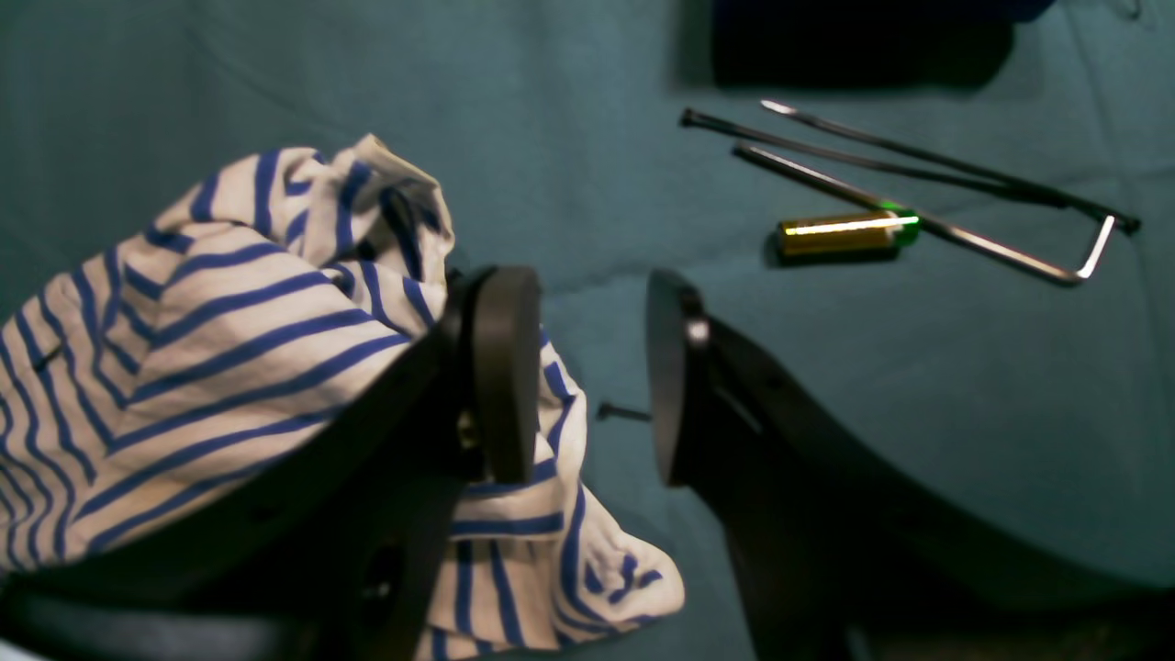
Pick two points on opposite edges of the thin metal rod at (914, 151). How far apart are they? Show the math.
True size ≈ 15.6 cm
Edges: (761, 101), (1140, 226)
Size in the image = √((1140 - 761)² + (226 - 101)²) = 399 px
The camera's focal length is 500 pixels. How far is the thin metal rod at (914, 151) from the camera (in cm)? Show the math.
Depth = focal length × true size / size in the image = 500 × 15.6 / 399 = 19.5 cm
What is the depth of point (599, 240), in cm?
21.1
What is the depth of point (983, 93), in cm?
20.1
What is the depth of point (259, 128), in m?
0.232
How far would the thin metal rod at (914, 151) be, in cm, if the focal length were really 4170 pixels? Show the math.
Depth = focal length × true size / size in the image = 4170 × 15.6 / 399 = 163.0 cm
